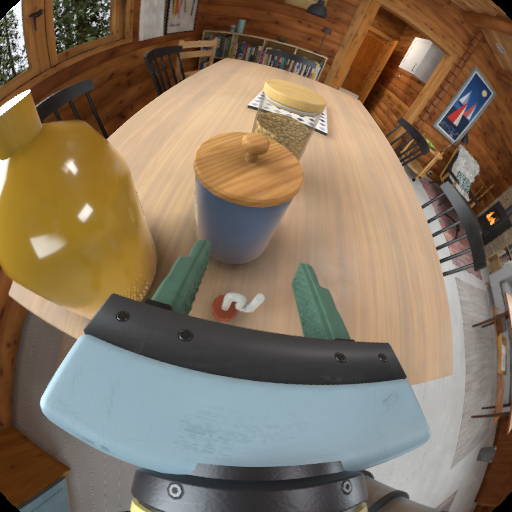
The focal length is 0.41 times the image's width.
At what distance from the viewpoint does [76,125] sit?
9.2cm

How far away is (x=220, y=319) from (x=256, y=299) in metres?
0.07

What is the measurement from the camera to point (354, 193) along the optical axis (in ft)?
1.45

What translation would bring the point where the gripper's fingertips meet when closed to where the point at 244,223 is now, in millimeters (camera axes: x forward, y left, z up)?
(48, 9, 37)

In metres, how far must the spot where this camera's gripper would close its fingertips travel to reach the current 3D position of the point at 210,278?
0.14

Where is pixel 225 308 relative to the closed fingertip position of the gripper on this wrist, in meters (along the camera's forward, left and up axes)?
(0.085, 0.034, -0.055)

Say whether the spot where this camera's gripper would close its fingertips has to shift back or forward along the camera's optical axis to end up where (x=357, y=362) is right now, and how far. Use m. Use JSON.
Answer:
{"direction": "back", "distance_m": 0.093}

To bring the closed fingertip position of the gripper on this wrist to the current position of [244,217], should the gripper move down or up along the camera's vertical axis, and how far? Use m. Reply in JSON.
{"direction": "up", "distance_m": 0.041}

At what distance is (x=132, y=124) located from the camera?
0.40 meters

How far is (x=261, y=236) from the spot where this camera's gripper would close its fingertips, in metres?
0.09

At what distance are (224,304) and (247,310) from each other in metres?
0.03

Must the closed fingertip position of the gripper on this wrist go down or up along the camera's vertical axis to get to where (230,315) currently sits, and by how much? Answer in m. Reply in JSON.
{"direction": "down", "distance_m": 0.067}

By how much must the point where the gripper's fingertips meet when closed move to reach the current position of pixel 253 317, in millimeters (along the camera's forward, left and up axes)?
(113, 1, -74)

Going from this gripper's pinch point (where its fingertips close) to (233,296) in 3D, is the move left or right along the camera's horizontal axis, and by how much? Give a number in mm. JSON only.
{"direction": "left", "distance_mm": 20}

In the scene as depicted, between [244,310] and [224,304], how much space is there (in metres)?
0.03

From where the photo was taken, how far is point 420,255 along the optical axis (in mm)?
413

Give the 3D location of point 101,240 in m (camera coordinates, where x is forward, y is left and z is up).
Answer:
(0.119, 0.108, 0.011)

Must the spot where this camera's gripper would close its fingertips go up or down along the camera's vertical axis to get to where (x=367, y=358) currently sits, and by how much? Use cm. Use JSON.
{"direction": "down", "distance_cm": 3.1}

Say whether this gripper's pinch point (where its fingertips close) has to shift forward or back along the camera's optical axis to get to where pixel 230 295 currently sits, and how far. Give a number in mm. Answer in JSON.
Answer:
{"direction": "forward", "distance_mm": 51}

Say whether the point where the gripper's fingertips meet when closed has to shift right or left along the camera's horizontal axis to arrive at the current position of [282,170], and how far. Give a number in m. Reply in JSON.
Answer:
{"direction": "right", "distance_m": 0.028}
